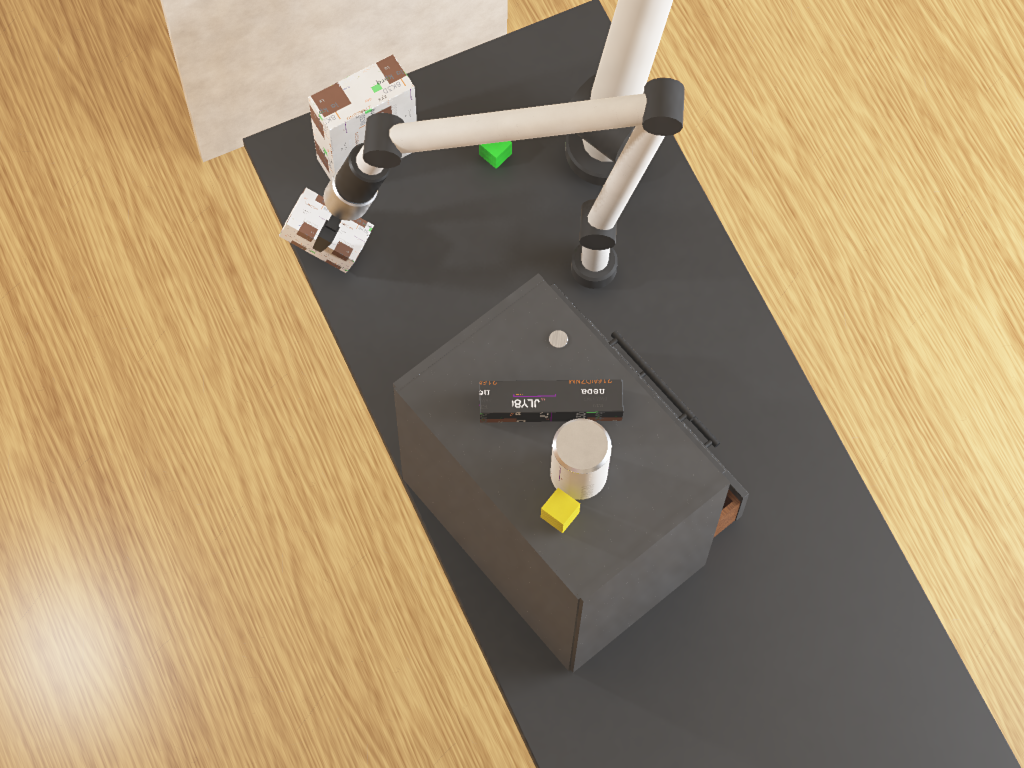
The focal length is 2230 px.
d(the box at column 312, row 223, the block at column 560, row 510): 0.7 metres
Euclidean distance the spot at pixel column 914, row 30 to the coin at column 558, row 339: 1.7 metres
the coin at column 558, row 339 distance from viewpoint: 3.0 metres
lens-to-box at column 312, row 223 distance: 3.3 metres
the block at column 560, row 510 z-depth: 2.9 metres
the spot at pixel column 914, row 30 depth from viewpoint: 4.4 metres
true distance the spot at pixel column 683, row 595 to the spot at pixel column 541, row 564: 0.4 metres
